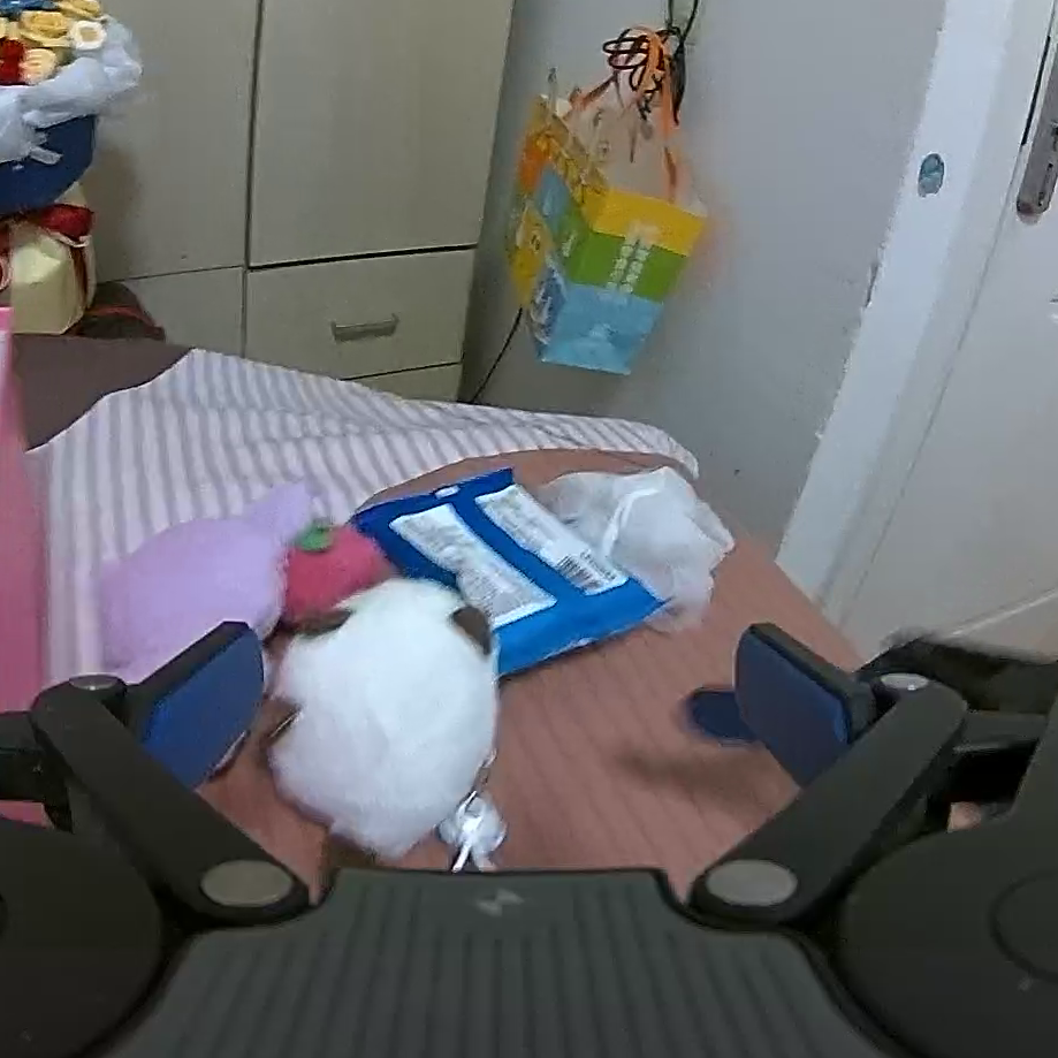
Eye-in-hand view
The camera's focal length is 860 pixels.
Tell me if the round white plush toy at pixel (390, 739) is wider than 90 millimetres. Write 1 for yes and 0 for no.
0
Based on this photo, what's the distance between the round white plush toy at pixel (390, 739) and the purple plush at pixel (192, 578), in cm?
about 10.1 centimetres
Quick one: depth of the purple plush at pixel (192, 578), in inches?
about 11.5 inches
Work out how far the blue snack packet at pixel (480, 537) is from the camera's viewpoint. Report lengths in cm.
about 38.2 centimetres
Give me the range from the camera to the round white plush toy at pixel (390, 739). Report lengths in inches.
about 9.4 inches
